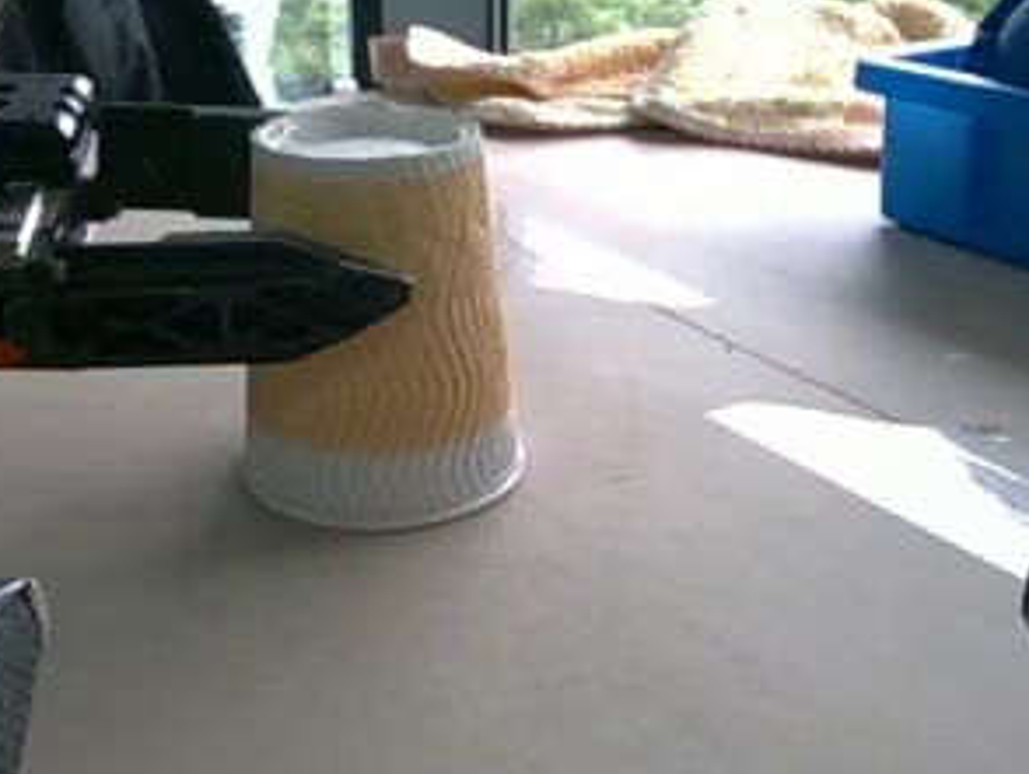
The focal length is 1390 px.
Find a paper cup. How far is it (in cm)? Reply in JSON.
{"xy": [379, 432], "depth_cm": 29.5}
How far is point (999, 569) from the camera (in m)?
0.287
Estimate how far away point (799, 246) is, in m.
0.481
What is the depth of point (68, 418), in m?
0.370
